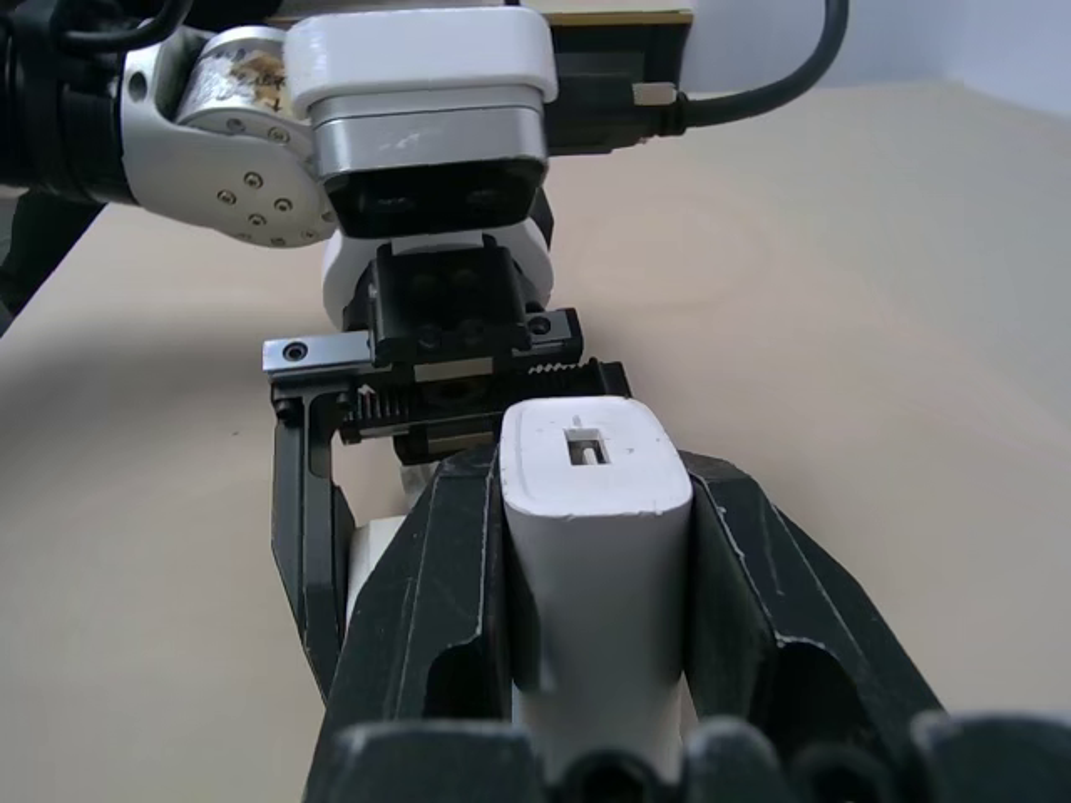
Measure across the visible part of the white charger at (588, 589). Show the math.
Actual size ~ 1.7 cm
Opposite edges: (531, 592), (683, 586)
Apparent size = sqrt((683 - 531)**2 + (592 - 586)**2) = 152 px
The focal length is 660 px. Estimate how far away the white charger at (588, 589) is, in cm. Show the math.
Distance from the camera = focal length * actual size / apparent size = 660 * 1.7 / 152 = 7.4 cm
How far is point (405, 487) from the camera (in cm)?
20.5
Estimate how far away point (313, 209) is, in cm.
21.4
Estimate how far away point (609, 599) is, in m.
0.073
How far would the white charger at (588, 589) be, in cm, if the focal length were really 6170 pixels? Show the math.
Distance from the camera = focal length * actual size / apparent size = 6170 * 1.7 / 152 = 69.0 cm
